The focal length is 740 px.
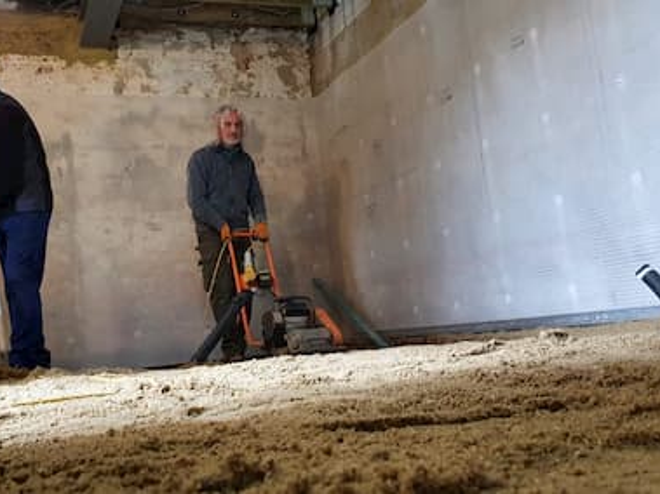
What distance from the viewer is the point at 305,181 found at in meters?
5.72

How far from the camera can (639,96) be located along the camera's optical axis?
2.98 m

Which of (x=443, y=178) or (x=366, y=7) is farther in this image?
(x=366, y=7)

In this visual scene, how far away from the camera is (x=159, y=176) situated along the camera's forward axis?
17.3 ft

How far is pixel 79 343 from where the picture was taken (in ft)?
16.1

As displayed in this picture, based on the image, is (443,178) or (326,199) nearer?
(443,178)

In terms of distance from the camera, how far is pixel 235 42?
18.5 ft

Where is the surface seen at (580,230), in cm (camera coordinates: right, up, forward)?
(109, 7, 332)

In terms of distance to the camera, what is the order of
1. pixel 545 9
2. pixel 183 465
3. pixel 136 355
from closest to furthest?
1. pixel 183 465
2. pixel 545 9
3. pixel 136 355

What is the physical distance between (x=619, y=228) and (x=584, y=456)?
7.68ft

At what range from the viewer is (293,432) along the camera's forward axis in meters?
1.22

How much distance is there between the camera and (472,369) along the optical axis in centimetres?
198

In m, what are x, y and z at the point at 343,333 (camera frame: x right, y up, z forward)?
(0.10, -0.62, 5.35)

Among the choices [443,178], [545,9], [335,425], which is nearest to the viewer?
[335,425]

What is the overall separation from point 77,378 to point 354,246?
9.14 ft

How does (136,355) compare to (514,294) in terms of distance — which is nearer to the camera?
(514,294)

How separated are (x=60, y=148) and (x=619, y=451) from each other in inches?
186

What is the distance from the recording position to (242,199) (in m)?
4.64

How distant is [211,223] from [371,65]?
1.55 metres

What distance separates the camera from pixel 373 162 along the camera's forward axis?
4.94 metres

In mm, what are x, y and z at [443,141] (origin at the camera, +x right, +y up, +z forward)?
(627, 586, 4192)

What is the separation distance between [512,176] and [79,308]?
2.96m

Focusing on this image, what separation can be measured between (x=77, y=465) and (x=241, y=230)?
344 cm
